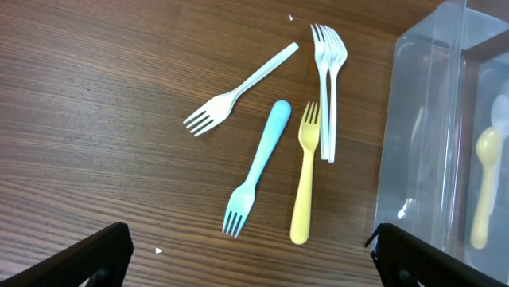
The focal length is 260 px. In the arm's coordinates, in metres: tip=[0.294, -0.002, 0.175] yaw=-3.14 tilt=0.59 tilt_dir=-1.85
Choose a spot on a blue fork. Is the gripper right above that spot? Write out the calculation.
Blue fork: at (241, 202)
Spot straight below the gripper: (222, 193)
Gap right in the picture ≈ 0.021 m
Gap up in the picture ≈ -0.009 m
Picture right, in the arm's axes = (cos(yaw), sin(yaw)) = (cos(-3.14), sin(-3.14)) = (-1.000, -0.002)
Picture up, in the arm's axes = (-sin(yaw), cos(yaw)) = (0.002, -1.000)
Move = gap right × picture right + gap up × picture up = 0.021 × (-1.000, -0.002) + (-0.009) × (0.002, -1.000) = (-0.021, 0.009) m
Goal = tip + move = (0.294, -0.002) + (-0.021, 0.009) = (0.273, 0.007) m
Length of the move = √((-0.021)² + 0.009²) = 0.023 m
Lined up (within 0.02 m)? 0.023 ≥ 0.02, so no
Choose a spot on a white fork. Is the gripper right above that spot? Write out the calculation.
White fork: at (212, 112)
Spot straight below the gripper: (222, 193)
Gap right in the picture ≈ -0.013 m
Gap up in the picture ≈ 0.087 m
Picture right, in the arm's axes = (cos(yaw), sin(yaw)) = (cos(-3.14), sin(-3.14)) = (-1.000, -0.002)
Picture up, in the arm's axes = (-sin(yaw), cos(yaw)) = (0.002, -1.000)
Move = gap right × picture right + gap up × picture up = -0.013 × (-1.000, -0.002) + 0.087 × (0.002, -1.000) = (0.013, -0.087) m
Goal = tip + move = (0.294, -0.002) + (0.013, -0.087) = (0.307, -0.089) m
Length of the move = √(0.013² + (-0.087)²) = 0.088 m
Lined up (within 0.02 m)? 0.088 ≥ 0.02, so no
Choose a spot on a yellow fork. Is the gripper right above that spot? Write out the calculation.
Yellow fork: at (310, 123)
Spot straight below the gripper: (222, 193)
Gap right in the picture ≈ 0.101 m
Gap up in the picture ≈ 0.081 m
Picture right, in the arm's axes = (cos(yaw), sin(yaw)) = (cos(-3.14), sin(-3.14)) = (-1.000, -0.002)
Picture up, in the arm's axes = (-sin(yaw), cos(yaw)) = (0.002, -1.000)
Move = gap right × picture right + gap up × picture up = 0.101 × (-1.000, -0.002) + 0.081 × (0.002, -1.000) = (-0.101, -0.081) m
Goal = tip + move = (0.294, -0.002) + (-0.101, -0.081) = (0.193, -0.083) m
Length of the move = √((-0.101)² + (-0.081)²) = 0.129 m
Lined up (within 0.02 m)? 0.129 ≥ 0.02, so no
